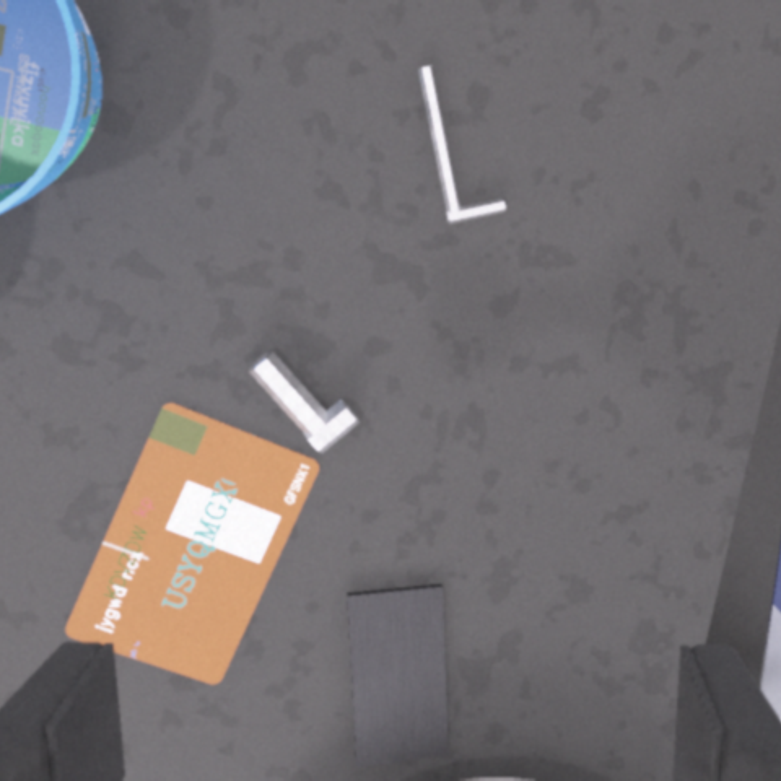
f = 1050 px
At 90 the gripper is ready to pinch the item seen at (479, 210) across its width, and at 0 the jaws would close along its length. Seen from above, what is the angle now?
78 degrees

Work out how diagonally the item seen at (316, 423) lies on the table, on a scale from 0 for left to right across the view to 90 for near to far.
51 degrees

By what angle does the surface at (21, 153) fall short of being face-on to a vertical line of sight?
0 degrees

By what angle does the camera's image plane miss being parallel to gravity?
76 degrees

